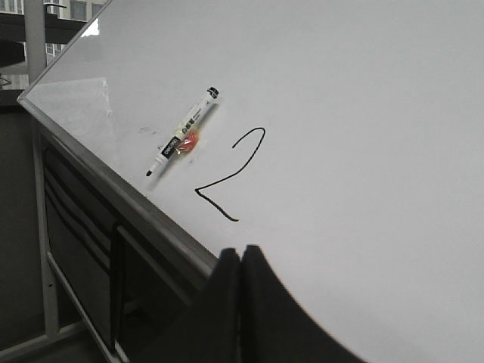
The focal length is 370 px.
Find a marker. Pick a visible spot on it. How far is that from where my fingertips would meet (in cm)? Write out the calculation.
Where the fingertips would meet: at (247, 274), depth ~ 11.7 cm
Marker: at (199, 110), depth ~ 45.9 cm
Forward = object depth - fingertip depth = 45.9 - 11.7 = 34.2 cm
Right of the fingertips ~ -5.7 cm
Down from the fingertips ~ -11.1 cm
Distance = sqrt(forward**2 + right**2 + down**2) = sqrt(34.2**2 + (-5.7)**2 + (-11.1)**2) = 36.4 cm
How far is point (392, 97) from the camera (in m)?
0.358
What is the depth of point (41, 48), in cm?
85.4
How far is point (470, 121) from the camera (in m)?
0.309
